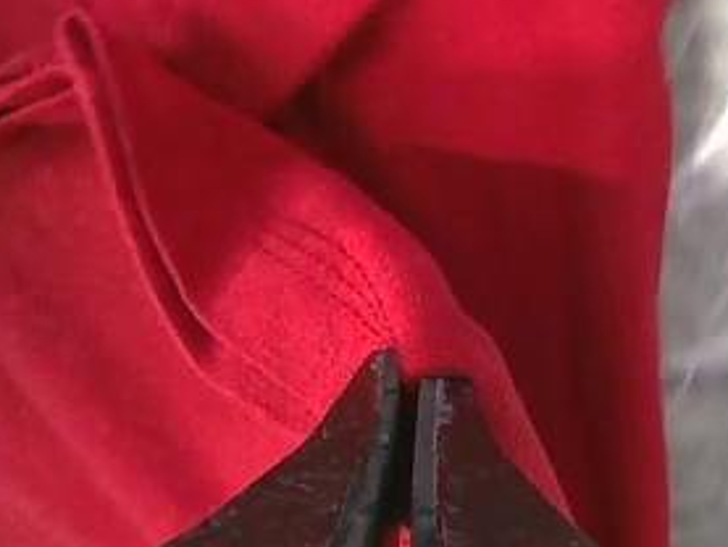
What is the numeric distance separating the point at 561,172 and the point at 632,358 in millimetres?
42

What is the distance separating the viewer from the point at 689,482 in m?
0.226

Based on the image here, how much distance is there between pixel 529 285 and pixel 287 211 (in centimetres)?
5.8

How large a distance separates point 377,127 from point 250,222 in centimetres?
4.3

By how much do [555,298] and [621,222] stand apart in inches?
0.97

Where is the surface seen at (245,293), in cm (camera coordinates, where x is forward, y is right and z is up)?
(19.9, -2.2, -0.4)

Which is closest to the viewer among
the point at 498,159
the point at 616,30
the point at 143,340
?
the point at 616,30

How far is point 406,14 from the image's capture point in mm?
218

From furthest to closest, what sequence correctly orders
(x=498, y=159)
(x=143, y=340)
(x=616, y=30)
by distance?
(x=143, y=340) > (x=498, y=159) > (x=616, y=30)

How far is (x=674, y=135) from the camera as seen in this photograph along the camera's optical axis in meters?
0.203

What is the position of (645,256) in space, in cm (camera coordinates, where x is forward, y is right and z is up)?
(20.7, 5.7, 0.3)

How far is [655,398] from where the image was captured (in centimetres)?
21.5

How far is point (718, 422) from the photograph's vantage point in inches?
8.57

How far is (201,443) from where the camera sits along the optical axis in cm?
25.7

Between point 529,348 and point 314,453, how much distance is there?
12.9 centimetres

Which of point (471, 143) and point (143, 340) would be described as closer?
point (471, 143)

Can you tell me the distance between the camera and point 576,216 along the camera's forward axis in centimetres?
21.3

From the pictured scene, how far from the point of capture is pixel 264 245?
0.657 feet

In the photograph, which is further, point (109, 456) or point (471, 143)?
point (109, 456)

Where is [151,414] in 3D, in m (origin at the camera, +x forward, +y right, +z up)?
(0.264, -0.053, -0.035)

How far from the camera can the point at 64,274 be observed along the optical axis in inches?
10.43

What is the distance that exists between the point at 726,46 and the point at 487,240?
0.065 metres
